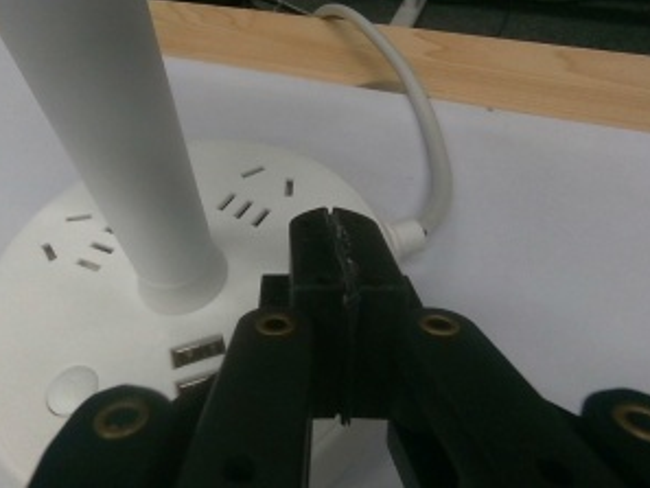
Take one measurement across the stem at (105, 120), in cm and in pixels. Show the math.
Real size ≈ 2.2 cm
Endpoints: (61, 145), (169, 86)
Size in pixels = √((169 - 61)² + (145 - 86)²) = 123 px
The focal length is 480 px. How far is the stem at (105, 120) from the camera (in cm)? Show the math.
Distance from the camera = focal length × real size / size in pixels = 480 × 2.2 / 123 = 8.6 cm
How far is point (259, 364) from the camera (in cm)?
6.3
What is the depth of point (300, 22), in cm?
31.8
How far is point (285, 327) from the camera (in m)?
0.072
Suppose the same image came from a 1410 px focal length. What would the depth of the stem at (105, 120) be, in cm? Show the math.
Distance from the camera = focal length × real size / size in pixels = 1410 × 2.2 / 123 = 25.2 cm
